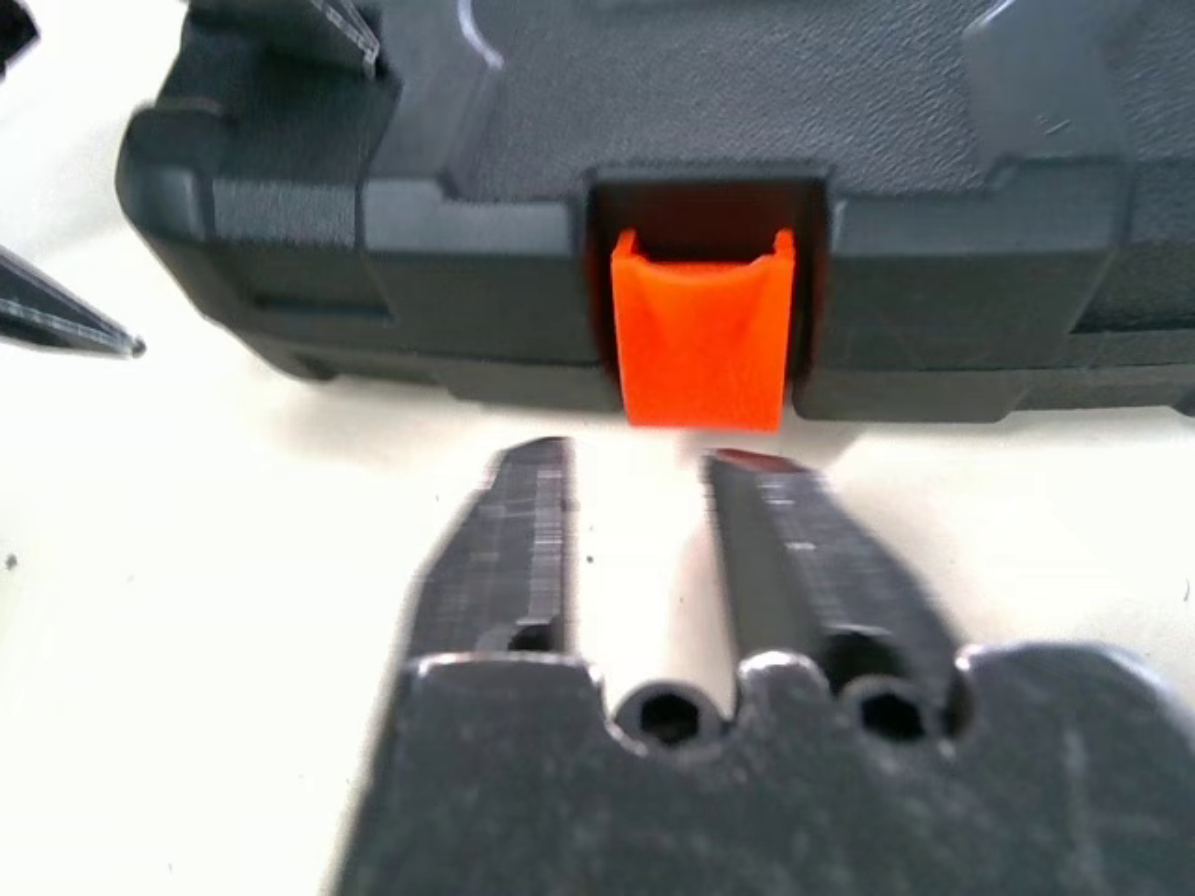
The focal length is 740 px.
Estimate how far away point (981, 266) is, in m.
0.104
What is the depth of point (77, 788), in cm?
14.1
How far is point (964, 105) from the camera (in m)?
0.108
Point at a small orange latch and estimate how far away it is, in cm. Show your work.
Location: (702, 325)
Opposite edges: (617, 330), (788, 330)
Apparent size = 788 - 617 = 171 px
Physical size ≈ 2.8 cm
Depth = focal length × physical size / apparent size = 740 × 2.8 / 171 = 12.1 cm
